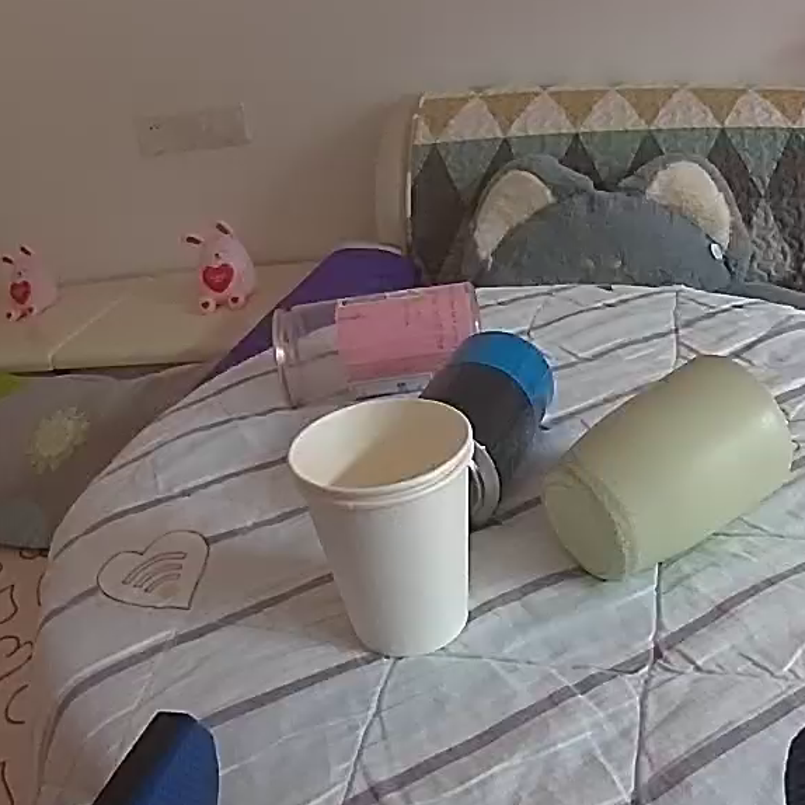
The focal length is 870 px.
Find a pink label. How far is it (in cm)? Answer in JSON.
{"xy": [384, 335], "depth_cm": 53.7}
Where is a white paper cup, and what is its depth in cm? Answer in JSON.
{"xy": [384, 443], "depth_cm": 35.3}
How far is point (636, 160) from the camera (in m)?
1.204
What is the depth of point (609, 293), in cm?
69.3
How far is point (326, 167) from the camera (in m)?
1.500
